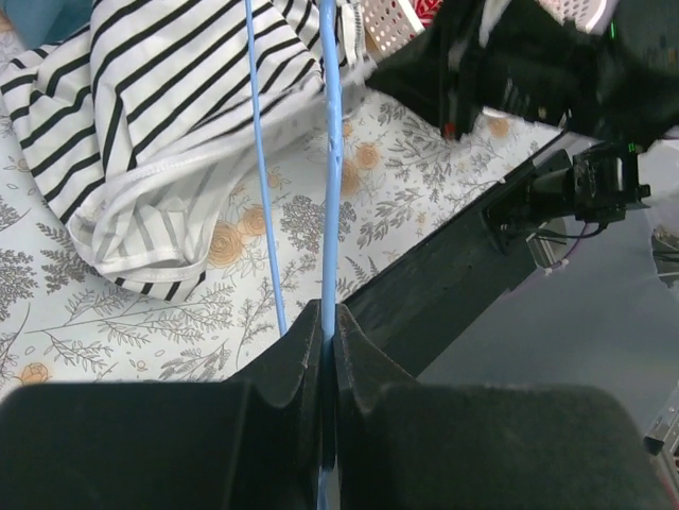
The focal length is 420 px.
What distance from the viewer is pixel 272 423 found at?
0.137 feet

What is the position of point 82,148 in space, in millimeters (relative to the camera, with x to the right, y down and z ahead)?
(-183, -81, 303)

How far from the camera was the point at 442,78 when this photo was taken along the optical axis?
0.874 feet

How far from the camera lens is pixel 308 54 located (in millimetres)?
390

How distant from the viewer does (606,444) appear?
0.100 feet

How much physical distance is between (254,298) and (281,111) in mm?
169

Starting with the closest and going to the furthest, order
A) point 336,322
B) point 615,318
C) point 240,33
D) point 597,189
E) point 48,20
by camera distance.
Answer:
point 336,322 < point 48,20 < point 240,33 < point 597,189 < point 615,318

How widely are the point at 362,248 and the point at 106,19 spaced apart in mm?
295

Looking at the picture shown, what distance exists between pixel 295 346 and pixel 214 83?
0.317 meters

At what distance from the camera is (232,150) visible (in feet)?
1.085

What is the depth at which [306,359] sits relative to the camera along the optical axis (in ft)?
0.296

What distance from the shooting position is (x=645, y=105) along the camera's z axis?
0.203m

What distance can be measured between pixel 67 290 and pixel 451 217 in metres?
0.407

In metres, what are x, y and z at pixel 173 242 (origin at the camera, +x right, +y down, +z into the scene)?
(-0.114, -0.012, 0.299)

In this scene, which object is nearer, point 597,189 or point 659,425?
point 597,189

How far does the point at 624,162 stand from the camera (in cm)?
43.8

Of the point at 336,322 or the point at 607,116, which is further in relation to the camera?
the point at 607,116

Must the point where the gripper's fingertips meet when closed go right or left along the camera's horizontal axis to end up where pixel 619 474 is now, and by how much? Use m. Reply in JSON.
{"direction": "right", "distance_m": 0.022}

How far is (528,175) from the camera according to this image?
0.572 metres

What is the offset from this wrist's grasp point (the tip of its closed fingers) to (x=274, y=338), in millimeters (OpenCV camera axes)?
(-53, 58, 249)

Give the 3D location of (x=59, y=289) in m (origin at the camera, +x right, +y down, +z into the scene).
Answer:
(-0.211, 0.024, 0.320)

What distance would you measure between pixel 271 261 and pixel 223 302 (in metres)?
0.057

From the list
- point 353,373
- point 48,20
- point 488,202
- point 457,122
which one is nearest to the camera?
point 353,373

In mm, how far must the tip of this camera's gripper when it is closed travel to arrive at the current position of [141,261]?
191

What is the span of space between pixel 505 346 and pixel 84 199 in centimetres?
50.0

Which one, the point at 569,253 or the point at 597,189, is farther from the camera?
the point at 569,253

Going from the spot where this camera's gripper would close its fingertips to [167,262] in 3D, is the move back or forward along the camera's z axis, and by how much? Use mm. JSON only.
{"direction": "forward", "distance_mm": 157}
